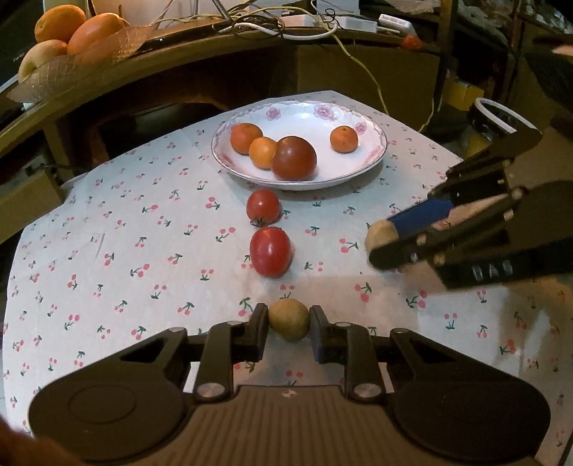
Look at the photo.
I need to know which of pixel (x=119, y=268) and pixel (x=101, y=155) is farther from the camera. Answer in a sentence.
Pixel (x=101, y=155) is further away.

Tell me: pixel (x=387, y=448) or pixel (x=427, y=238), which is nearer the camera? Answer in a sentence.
Pixel (x=387, y=448) is closer to the camera.

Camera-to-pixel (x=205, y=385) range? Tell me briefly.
About 6.3 cm from the camera.

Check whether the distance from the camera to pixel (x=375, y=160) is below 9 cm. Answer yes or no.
No

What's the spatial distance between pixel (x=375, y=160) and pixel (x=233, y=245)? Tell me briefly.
Close to 14.5 cm.

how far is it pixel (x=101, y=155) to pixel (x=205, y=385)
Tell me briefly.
41.4 cm

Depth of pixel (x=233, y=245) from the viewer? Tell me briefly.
About 21.3 cm.

